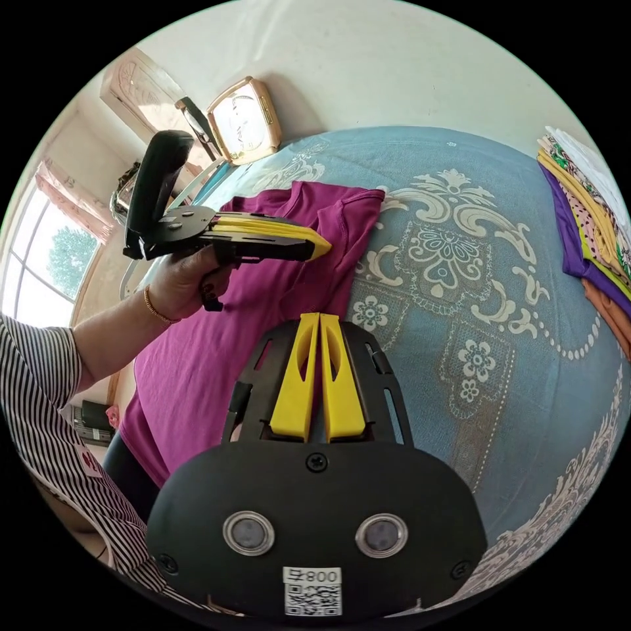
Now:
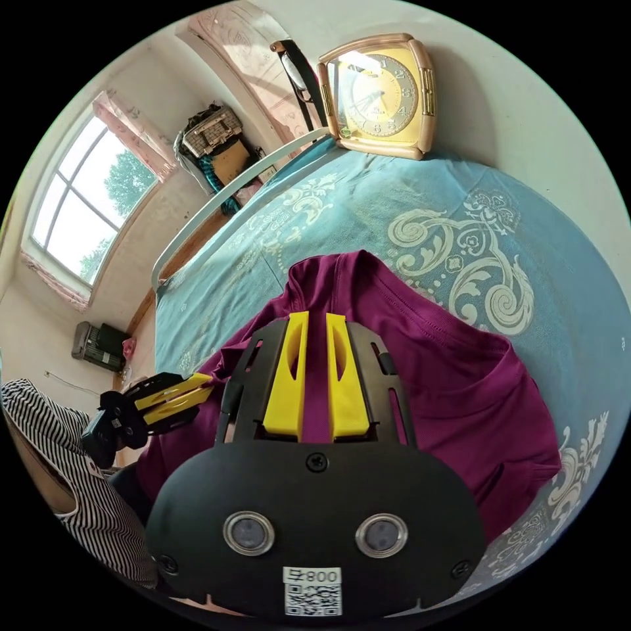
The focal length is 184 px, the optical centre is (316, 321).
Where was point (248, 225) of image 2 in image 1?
hidden
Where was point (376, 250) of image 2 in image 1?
hidden
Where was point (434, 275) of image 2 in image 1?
hidden
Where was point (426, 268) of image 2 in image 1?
hidden
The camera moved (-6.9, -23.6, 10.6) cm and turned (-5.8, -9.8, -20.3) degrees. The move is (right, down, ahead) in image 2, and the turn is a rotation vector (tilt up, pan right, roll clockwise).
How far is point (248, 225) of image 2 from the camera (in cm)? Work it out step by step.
Match in image 1: hidden, so can't triangulate
Depth by eye ≈ 42.6 cm
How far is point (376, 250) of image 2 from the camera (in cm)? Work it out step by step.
Match in image 1: hidden, so can't triangulate
Depth by eye ≈ 24.3 cm
